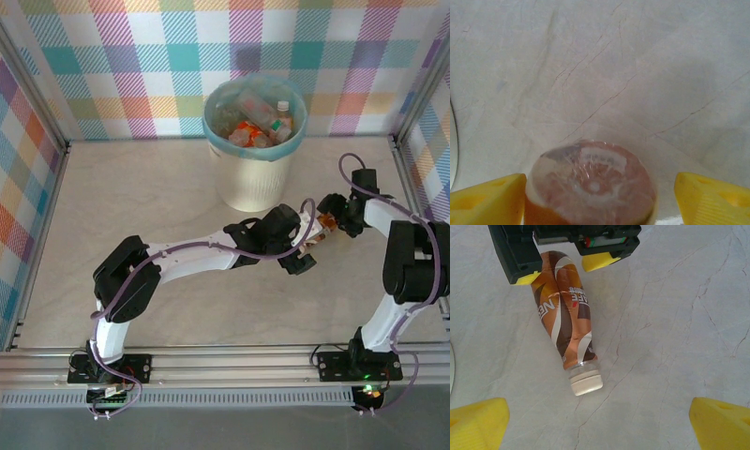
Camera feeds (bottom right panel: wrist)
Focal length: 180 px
the brown plastic bottle @ [564, 319] width, estimated ... 2 inches.
the cream-white cap @ [586, 383] / the pale marbled bench @ [675, 319] distance ... 5 inches.
the pale marbled bench @ [675, 319] camera range ... 9 inches.
the brown plastic bottle @ [564, 319] length ... 6 inches.
